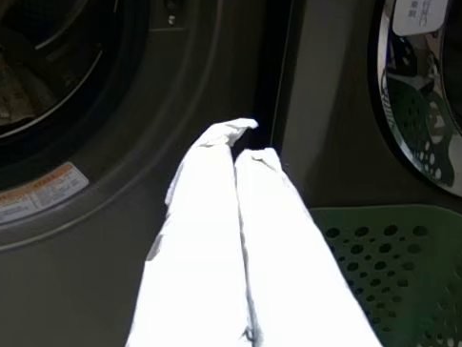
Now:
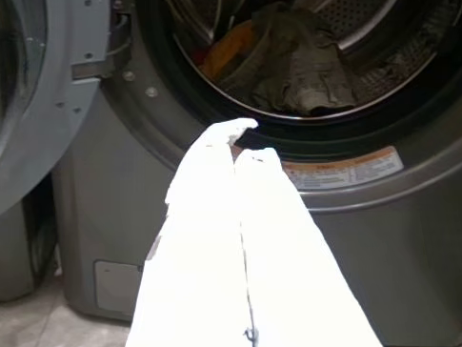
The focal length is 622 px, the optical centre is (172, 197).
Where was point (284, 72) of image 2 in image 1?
out of view
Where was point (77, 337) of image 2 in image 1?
out of view
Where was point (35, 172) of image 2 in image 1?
out of view
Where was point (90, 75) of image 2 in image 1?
out of view
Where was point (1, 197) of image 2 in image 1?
out of view
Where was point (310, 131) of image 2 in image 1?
out of view
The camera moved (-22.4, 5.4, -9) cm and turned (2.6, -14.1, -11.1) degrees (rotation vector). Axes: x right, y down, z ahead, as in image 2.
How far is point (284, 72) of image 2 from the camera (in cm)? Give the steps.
Match in image 1: out of view, so can't triangulate
Estimated depth ≈ 91.0 cm
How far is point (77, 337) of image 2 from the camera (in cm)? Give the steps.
Match in image 1: out of view, so can't triangulate
Estimated depth ≈ 101.9 cm
